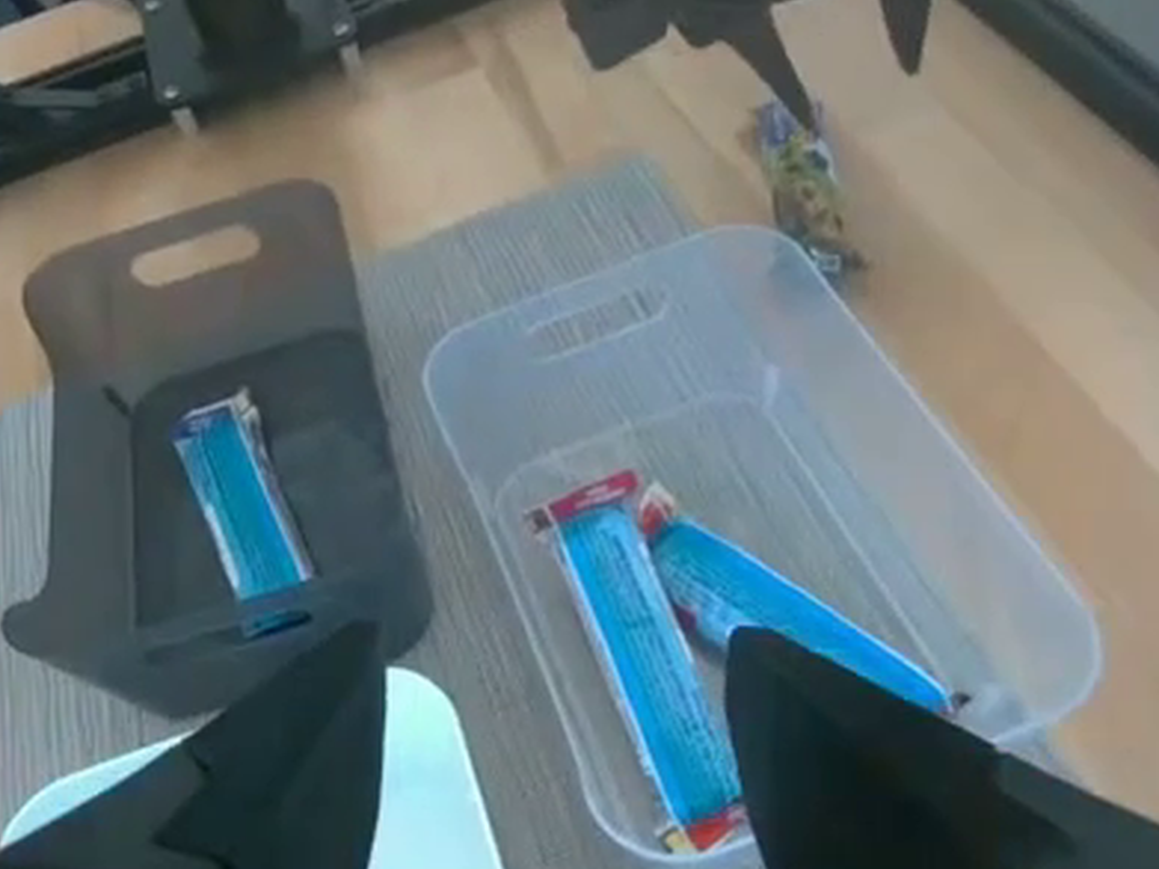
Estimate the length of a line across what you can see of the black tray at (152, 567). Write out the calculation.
Real size ≈ 14.1 cm
Edge pixels: (55, 492), (384, 414)
Apparent size = sqrt((384 - 55)^2 + (492 - 414)^2) = 338 px
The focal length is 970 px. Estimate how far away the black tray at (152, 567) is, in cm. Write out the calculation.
Distance = focal length * real size / apparent size = 970 * 14.1 / 338 = 40.5 cm
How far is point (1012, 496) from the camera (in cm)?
35.6
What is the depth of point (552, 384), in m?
0.377
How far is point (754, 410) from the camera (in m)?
0.398
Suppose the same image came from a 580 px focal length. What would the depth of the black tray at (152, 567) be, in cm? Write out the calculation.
Distance = focal length * real size / apparent size = 580 * 14.1 / 338 = 24.2 cm
